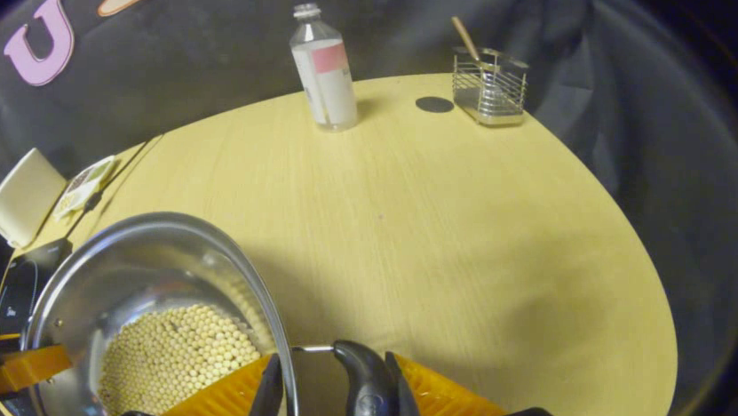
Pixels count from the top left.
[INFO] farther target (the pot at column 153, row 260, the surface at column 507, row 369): the pot at column 153, row 260
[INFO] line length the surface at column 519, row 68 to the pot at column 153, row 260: 45.5 centimeters
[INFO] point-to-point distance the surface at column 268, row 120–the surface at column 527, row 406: 50.0 centimeters
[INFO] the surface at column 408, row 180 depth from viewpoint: 28.2 centimeters
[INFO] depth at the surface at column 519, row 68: 28.4 centimeters
